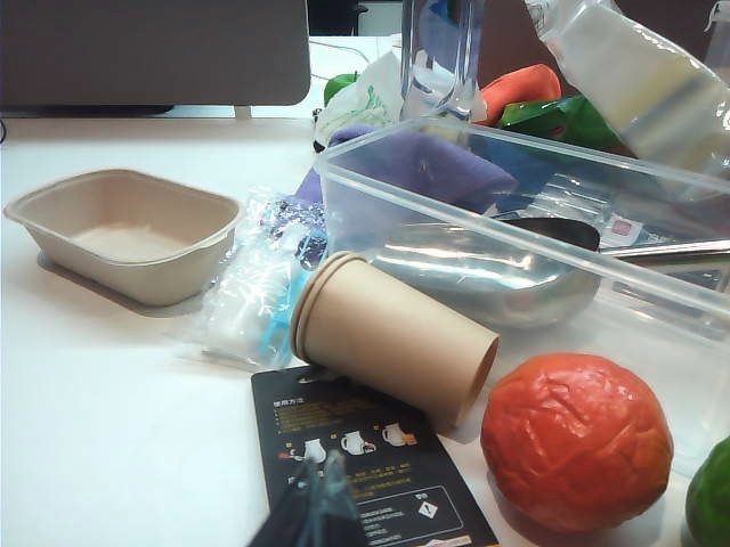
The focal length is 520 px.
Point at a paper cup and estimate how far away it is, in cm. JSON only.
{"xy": [363, 325], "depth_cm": 27.1}
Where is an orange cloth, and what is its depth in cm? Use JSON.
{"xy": [536, 82], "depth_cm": 56.1}
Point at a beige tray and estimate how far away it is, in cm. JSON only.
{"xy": [148, 236], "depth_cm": 45.7}
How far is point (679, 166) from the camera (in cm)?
37.8
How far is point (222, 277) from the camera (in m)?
0.337
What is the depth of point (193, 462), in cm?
26.4
